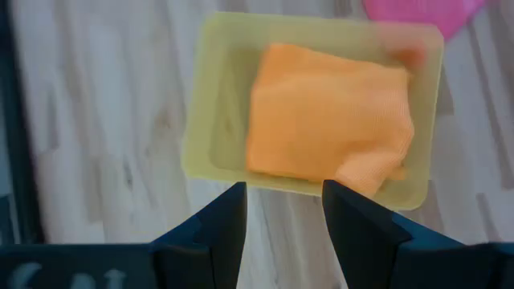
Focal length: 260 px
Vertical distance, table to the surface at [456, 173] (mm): 0
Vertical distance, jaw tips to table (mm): 226
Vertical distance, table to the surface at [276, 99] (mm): 22
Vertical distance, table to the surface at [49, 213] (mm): 0
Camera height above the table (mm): 337
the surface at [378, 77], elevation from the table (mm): 42
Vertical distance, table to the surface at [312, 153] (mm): 28
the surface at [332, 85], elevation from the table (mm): 35
